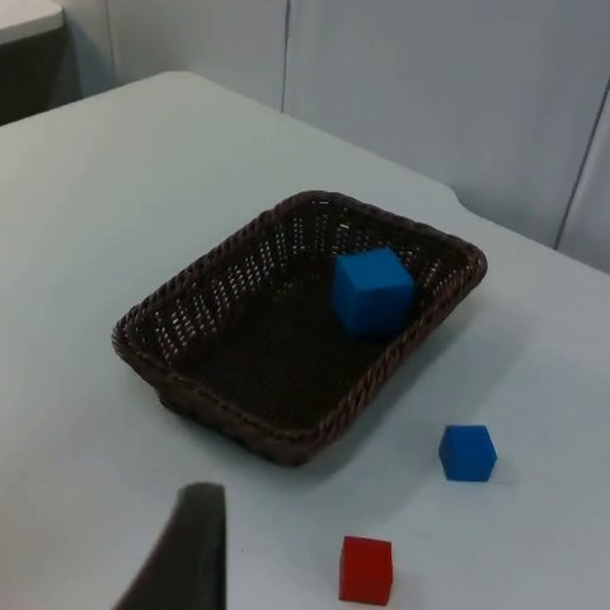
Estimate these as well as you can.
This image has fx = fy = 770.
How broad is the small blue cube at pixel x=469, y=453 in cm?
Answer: 4.0cm
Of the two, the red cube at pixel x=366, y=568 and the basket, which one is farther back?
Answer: the basket
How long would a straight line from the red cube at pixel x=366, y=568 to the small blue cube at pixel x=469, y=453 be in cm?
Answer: 12.5cm
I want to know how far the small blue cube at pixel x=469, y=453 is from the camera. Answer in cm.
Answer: 54.2cm
